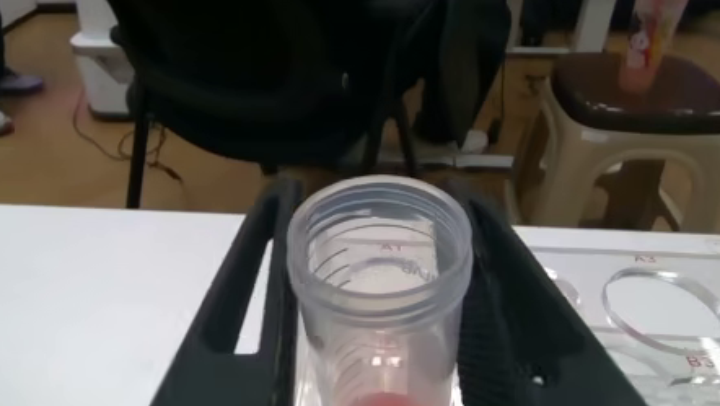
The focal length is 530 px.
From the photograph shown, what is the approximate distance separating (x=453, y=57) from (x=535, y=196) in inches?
15.08

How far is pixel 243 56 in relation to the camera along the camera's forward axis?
0.817 meters

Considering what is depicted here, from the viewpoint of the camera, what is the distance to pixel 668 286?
0.244m

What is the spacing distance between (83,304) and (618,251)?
25.5cm

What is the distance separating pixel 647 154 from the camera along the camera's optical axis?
0.957 metres

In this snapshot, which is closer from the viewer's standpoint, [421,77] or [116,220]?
[116,220]

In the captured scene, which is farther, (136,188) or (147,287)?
(136,188)

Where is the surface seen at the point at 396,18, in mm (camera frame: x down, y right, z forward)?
(-282, 55, 823)

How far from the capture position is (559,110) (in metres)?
1.037

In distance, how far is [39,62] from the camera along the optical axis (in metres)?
2.363

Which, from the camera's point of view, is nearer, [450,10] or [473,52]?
[450,10]

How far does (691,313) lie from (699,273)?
0.031m

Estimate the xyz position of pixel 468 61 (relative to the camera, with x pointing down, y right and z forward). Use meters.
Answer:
(-0.284, 0.216, 1.085)

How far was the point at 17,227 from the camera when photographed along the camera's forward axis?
10.94 inches

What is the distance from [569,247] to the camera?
0.267 metres

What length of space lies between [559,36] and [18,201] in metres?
2.427

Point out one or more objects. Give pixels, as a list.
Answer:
- open tube (378,325)

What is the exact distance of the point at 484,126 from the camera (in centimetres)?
184.1
